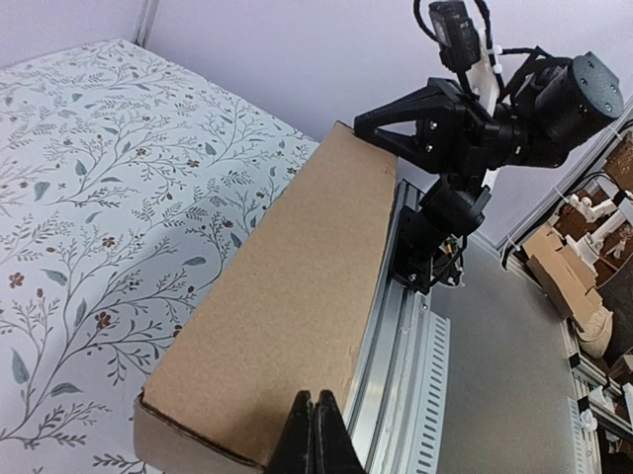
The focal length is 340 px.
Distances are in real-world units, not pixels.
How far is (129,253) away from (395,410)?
1.040 feet

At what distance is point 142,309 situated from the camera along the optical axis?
0.895 ft

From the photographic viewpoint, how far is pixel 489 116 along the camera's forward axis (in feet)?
0.72

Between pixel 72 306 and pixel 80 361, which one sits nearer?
pixel 80 361

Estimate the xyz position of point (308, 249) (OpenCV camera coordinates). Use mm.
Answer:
(-2, 8, 153)

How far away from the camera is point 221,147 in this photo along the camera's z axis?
0.49 metres

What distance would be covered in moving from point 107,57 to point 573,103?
0.76m

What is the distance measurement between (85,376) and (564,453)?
0.65 metres

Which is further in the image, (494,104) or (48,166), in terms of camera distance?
(48,166)

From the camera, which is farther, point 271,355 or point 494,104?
point 494,104

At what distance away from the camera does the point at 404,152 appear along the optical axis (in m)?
0.27

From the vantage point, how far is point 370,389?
32.1cm

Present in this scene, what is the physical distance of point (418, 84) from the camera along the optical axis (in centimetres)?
58.6

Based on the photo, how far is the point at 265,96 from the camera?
0.70m

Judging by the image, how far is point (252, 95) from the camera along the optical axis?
702mm

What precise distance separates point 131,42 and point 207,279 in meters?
0.66

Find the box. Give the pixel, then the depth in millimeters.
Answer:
[288,296], 131 millimeters

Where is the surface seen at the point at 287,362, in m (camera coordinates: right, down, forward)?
(-0.009, 0.045, 0.109)
